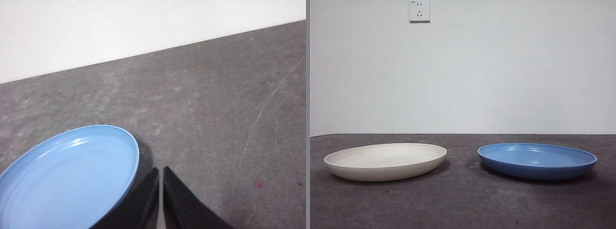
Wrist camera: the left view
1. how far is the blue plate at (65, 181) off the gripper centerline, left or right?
Left: 12.7 centimetres.
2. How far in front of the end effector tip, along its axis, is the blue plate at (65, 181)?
15.2 centimetres.
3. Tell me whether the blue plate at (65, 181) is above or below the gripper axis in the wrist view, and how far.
Down: 11.6 centimetres.
